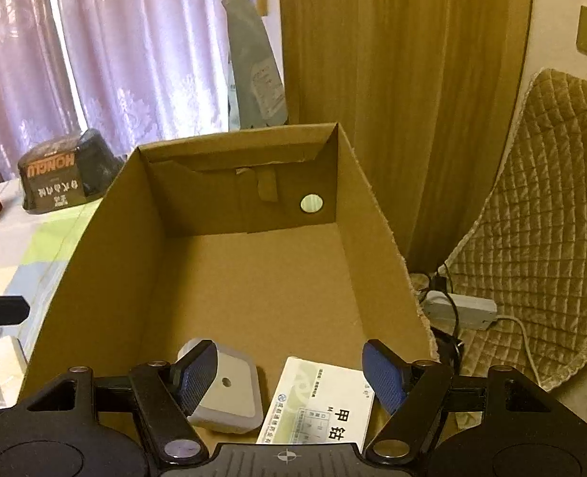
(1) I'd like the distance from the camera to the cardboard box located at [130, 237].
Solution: 12.2in.
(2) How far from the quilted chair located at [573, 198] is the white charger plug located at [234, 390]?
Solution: 22.2in.
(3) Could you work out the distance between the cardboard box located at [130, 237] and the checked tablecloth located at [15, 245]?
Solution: 11.9in.
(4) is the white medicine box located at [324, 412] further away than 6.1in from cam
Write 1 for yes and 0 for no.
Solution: 1
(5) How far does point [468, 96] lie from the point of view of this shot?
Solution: 24.4in.
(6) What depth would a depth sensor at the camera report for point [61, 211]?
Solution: 19.1in.
